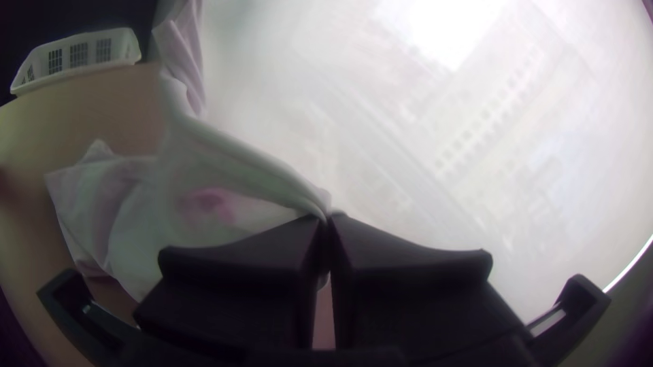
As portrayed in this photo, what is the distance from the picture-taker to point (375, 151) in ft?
1.938

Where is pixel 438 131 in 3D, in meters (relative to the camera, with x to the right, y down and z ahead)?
(0.258, -0.057, 0.499)

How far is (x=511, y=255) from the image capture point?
0.421m

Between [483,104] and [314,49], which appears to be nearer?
[483,104]

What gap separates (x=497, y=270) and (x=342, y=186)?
1.683 ft

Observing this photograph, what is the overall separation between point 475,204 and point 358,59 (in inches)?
18.18

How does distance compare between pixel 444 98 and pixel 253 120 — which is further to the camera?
pixel 253 120

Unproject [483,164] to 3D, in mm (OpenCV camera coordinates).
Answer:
(361, 19, 454)

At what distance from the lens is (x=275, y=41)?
624 mm

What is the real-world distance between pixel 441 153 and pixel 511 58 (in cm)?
28.6

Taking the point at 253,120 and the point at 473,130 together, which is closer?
the point at 473,130

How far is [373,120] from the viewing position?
0.573 meters

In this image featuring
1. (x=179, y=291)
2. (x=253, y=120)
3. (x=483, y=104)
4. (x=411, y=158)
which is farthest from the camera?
(x=253, y=120)

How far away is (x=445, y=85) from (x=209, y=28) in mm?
820

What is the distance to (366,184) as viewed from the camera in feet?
2.011

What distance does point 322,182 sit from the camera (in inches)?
26.04

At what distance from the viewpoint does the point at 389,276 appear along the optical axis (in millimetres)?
37

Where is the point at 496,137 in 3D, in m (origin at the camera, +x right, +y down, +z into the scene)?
(0.378, -0.041, 0.421)

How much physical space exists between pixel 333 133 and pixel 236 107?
0.365 meters

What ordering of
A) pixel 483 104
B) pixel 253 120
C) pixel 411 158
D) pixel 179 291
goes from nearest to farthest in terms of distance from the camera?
pixel 179 291 → pixel 483 104 → pixel 411 158 → pixel 253 120

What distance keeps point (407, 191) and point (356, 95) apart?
27.6 cm

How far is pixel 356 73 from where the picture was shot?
55.3 centimetres

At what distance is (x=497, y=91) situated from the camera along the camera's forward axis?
0.392 meters
